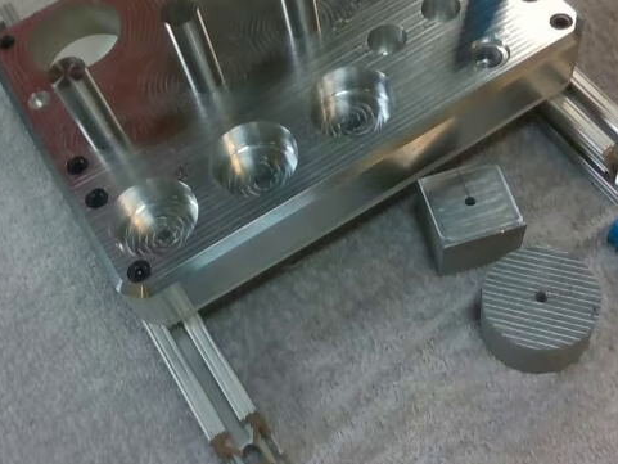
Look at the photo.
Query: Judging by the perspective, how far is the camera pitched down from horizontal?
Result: 58°
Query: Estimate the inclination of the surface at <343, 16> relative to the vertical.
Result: 89°
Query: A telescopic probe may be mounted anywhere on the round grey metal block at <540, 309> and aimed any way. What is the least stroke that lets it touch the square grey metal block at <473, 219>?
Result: 1.0cm
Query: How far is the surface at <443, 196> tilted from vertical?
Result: 88°
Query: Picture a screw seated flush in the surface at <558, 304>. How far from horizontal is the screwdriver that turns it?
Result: 89°
